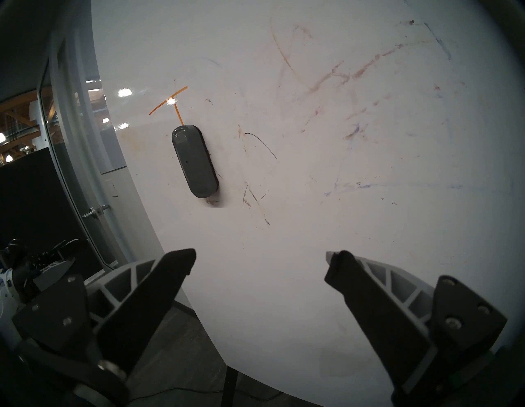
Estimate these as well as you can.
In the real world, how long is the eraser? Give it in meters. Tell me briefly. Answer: Roughly 0.124 meters at its longest.
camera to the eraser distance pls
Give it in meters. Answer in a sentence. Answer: I'd estimate 0.322 meters.
